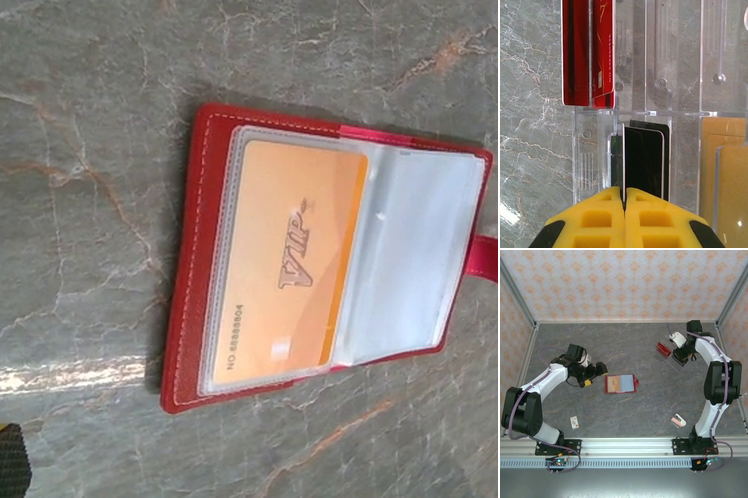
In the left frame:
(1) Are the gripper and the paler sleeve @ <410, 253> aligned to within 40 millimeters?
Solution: No
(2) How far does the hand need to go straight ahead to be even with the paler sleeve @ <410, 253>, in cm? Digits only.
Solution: 13.7
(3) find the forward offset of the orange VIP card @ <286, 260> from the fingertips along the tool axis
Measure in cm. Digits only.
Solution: 9.9
